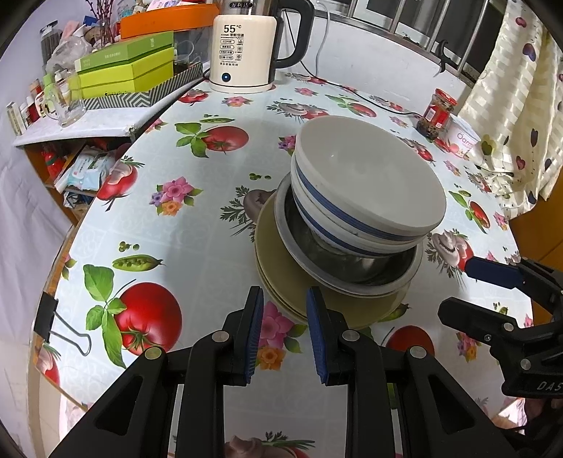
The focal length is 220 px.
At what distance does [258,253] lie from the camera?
0.554 feet

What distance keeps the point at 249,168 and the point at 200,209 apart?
82mm

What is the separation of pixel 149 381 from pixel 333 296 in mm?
139

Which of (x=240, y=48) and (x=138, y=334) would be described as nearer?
(x=138, y=334)

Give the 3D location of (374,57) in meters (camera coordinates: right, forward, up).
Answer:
(0.294, 0.513, 0.550)

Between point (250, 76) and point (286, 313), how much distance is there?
16.93 inches

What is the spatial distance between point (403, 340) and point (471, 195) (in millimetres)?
383

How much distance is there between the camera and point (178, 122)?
0.309 metres

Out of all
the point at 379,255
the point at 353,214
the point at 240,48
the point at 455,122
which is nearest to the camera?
the point at 353,214

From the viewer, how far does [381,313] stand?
0.156 meters

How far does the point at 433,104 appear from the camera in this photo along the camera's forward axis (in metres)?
0.390

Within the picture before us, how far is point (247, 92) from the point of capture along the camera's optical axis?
399mm

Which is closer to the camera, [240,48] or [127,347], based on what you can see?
[127,347]

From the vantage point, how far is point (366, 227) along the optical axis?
106 millimetres

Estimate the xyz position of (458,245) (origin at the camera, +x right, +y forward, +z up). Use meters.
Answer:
(0.261, 0.255, -0.022)

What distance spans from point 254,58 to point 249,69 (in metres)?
0.025

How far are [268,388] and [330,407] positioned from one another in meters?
0.054

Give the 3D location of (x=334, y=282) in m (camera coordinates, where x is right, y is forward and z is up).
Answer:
(0.033, 0.133, -0.033)

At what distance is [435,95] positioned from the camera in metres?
0.375

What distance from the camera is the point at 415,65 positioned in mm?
487

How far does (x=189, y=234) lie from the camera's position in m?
0.204

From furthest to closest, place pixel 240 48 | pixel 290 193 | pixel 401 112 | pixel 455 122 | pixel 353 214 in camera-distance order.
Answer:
pixel 401 112
pixel 455 122
pixel 240 48
pixel 290 193
pixel 353 214

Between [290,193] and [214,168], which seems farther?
[214,168]
